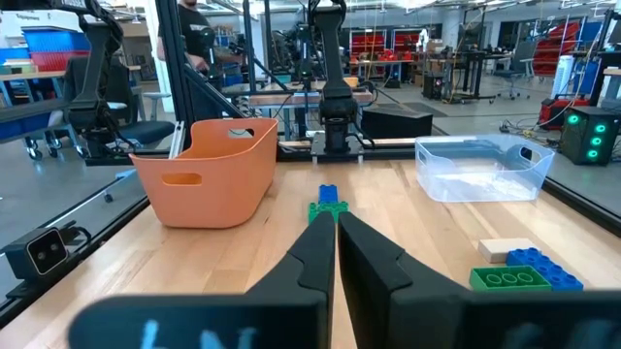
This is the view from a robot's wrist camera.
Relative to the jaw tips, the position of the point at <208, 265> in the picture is lower.
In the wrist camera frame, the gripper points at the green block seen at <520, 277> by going down.
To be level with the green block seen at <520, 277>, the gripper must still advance 158mm.
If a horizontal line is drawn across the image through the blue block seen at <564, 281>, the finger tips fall above it.
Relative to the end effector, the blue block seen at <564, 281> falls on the right.
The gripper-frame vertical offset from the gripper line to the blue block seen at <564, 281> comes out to 152mm down.
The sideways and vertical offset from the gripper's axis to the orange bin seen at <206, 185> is 157mm left and 120mm down.
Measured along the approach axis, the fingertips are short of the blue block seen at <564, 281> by 151mm.
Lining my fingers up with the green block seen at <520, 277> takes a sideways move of 201mm right.
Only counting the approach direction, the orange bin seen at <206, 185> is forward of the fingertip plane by 315mm.
